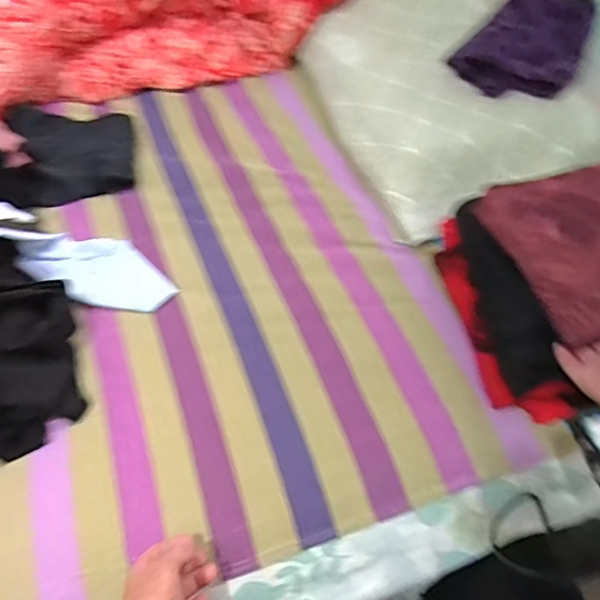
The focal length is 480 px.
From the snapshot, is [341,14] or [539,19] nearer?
[539,19]

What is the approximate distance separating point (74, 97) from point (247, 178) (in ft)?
1.36

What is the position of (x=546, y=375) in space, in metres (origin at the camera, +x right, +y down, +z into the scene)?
(0.286, 0.087, 0.579)

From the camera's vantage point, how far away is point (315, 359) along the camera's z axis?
645 mm

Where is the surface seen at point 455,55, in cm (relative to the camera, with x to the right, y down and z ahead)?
(28.8, -45.4, 90.1)

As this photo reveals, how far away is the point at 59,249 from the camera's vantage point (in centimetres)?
68.5

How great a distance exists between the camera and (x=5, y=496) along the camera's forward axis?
0.53 meters

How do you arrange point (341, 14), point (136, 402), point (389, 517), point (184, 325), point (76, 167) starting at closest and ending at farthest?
point (389, 517) → point (136, 402) → point (184, 325) → point (76, 167) → point (341, 14)

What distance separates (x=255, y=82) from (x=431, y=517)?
2.814ft

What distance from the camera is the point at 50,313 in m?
0.60

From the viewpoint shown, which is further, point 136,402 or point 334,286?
point 334,286

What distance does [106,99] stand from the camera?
3.079 ft

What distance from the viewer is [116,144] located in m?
0.83

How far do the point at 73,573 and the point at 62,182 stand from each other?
580mm

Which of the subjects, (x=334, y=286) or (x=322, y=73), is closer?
(x=334, y=286)

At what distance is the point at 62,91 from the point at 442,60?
28.36 inches

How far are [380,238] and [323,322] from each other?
0.604 feet

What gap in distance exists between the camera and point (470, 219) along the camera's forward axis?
668 mm

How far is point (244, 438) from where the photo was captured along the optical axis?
1.915 ft

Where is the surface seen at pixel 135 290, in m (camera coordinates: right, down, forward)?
(-0.236, -0.014, 0.681)

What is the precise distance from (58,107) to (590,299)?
0.91 metres

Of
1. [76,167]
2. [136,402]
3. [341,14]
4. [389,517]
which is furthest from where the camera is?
[341,14]

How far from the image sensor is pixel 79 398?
1.969 feet
